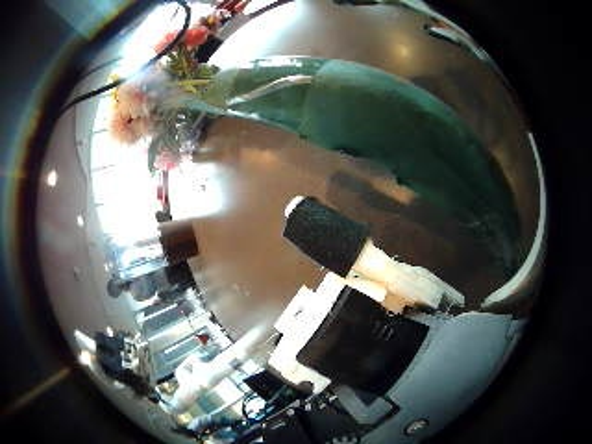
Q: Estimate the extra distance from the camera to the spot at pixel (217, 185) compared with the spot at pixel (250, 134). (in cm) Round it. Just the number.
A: 6
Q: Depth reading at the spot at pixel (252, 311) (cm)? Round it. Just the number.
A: 21
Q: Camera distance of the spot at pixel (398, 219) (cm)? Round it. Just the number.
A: 7
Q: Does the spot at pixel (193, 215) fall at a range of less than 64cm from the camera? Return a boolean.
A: True
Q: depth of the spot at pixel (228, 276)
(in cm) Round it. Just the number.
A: 24
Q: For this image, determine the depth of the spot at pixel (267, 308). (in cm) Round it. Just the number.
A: 18
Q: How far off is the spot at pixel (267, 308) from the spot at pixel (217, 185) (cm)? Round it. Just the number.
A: 20
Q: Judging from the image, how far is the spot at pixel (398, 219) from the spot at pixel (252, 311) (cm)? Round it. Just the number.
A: 26
